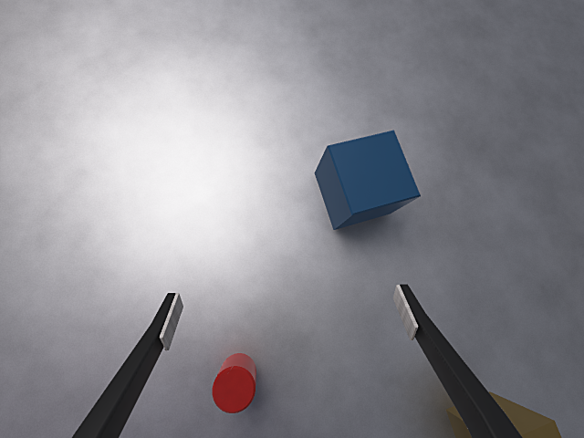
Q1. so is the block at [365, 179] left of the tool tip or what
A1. No.

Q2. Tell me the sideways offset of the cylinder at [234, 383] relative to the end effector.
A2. Left 3.5 cm.

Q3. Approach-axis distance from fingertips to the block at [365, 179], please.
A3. 9.3 cm.

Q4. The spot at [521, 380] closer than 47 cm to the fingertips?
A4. Yes.

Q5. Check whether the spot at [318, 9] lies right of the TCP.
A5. Yes.

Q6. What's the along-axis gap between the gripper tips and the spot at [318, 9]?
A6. 29.1 cm.

